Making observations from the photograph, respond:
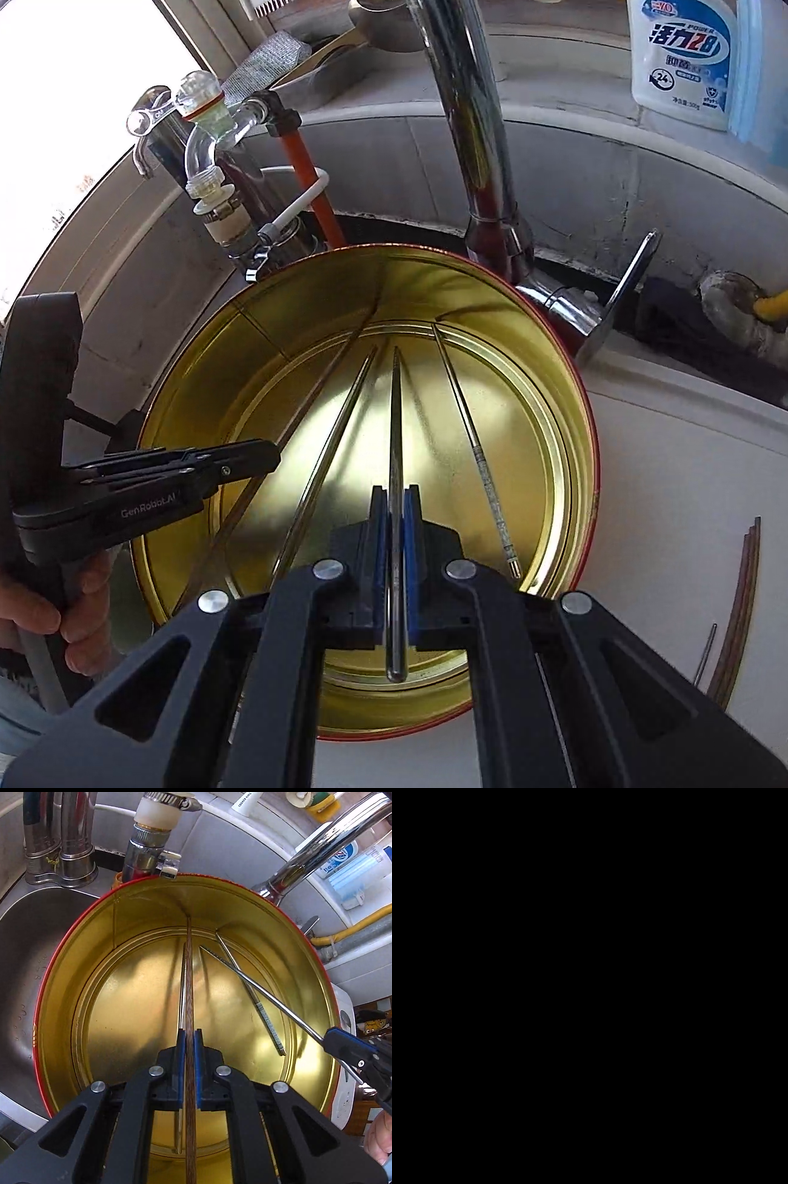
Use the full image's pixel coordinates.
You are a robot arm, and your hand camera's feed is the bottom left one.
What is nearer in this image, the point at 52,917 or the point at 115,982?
the point at 115,982

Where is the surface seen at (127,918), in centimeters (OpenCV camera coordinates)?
(-5.8, -5.9, 14.1)

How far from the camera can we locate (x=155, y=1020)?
0.17m

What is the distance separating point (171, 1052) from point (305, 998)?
0.19 metres

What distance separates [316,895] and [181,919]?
11.07 inches

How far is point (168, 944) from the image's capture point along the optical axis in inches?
7.63

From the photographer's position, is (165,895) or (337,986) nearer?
(165,895)

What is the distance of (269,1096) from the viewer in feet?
0.21

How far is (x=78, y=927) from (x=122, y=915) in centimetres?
5.5

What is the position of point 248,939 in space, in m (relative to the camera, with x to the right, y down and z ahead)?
(0.067, -0.061, 0.222)

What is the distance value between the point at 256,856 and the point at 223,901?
16.9 cm

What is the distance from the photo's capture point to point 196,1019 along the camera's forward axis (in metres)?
0.18

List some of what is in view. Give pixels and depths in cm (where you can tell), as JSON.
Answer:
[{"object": "steel sink", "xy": [0, 973]}, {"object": "round gold-lined tin", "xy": [76, 978], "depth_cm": 12.4}, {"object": "brown wooden chopstick", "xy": [189, 988]}]

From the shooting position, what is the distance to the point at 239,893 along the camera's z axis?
0.522 feet

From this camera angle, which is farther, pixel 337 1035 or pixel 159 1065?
pixel 337 1035

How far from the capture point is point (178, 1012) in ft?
0.57

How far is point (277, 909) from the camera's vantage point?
16.5cm

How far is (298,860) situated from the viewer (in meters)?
0.14
